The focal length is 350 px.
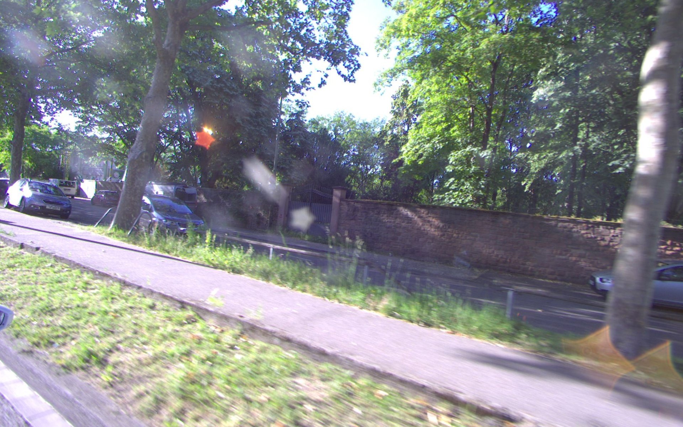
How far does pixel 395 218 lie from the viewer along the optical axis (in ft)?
58.7

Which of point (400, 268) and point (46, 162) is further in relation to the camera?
point (46, 162)

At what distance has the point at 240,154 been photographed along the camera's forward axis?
1168 inches

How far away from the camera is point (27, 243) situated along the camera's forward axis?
23.8ft

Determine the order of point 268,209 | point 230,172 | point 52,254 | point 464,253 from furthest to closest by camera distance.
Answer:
point 230,172, point 268,209, point 464,253, point 52,254

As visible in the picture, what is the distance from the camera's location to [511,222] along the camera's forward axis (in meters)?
15.0

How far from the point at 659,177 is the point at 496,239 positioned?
11460mm

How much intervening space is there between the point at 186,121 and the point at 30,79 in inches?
822

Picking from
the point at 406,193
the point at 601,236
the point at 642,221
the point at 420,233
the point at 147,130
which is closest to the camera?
the point at 642,221

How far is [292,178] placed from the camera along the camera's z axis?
94.8 feet

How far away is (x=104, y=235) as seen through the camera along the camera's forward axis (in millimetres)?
10104

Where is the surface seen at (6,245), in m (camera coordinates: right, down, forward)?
(-6.48, 0.42, 6.77)

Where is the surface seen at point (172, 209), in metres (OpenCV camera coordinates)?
(-7.31, -0.57, 15.03)

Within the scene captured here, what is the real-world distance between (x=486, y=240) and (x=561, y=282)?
3212 mm

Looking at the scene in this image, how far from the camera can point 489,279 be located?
525 inches

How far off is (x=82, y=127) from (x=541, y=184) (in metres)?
41.7

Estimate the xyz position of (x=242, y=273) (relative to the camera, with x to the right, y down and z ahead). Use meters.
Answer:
(-2.02, 0.98, 7.03)

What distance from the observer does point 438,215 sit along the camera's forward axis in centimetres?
1656

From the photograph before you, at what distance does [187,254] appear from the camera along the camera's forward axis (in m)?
8.45

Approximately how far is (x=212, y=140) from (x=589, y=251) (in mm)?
30493

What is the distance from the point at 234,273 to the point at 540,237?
12.7 m

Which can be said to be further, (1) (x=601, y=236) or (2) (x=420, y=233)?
(2) (x=420, y=233)
